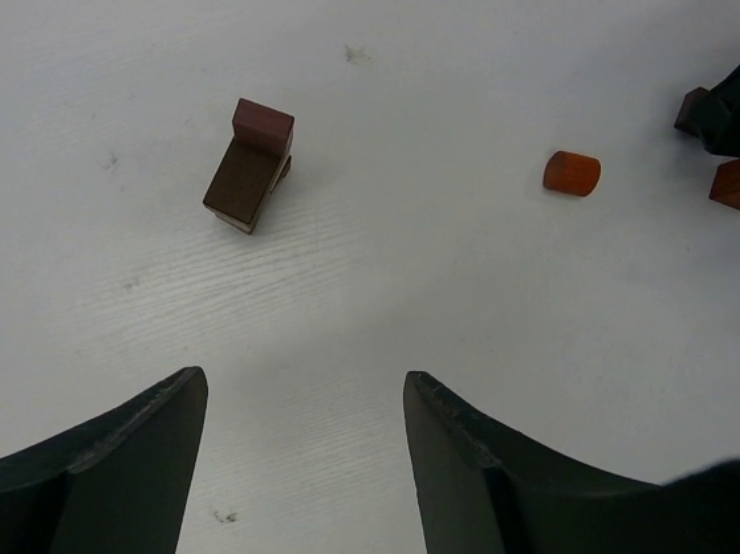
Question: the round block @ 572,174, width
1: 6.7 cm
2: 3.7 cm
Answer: 2: 3.7 cm

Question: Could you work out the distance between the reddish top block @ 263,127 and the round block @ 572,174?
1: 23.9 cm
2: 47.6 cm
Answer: 1: 23.9 cm

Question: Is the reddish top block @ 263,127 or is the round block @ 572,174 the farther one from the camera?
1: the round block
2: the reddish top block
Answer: 1: the round block

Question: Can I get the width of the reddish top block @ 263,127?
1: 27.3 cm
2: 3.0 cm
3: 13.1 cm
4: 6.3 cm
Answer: 2: 3.0 cm

